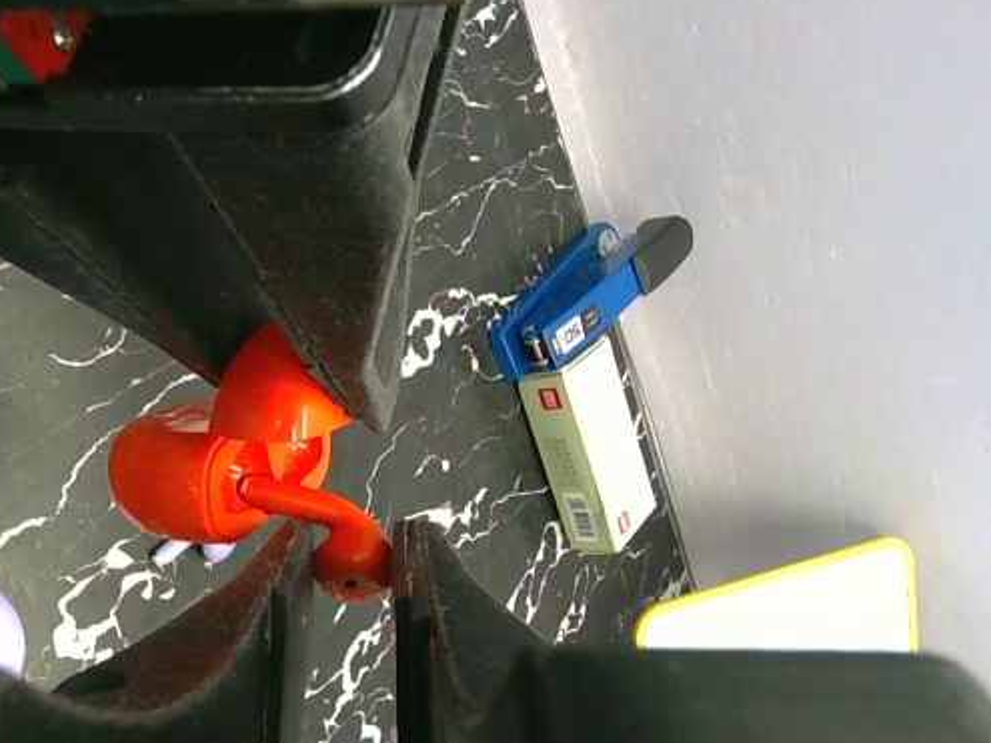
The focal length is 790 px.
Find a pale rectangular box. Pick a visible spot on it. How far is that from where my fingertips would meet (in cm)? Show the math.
Where the fingertips would meet: pixel (355, 532), depth ~ 14.9 cm
Pale rectangular box: pixel (577, 405), depth ~ 42.4 cm
Ahead = object depth - fingertip depth = 42.4 - 14.9 = 27.5 cm
Right of the fingertips ~ 10.5 cm
Down from the fingertips ~ -3.7 cm
Distance = sqrt(ahead**2 + right**2 + down**2) = sqrt(27.5**2 + 10.5**2 + (-3.7)**2) = 29.7 cm
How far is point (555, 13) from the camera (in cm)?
46.7
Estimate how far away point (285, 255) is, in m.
0.087
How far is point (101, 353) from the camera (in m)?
0.268
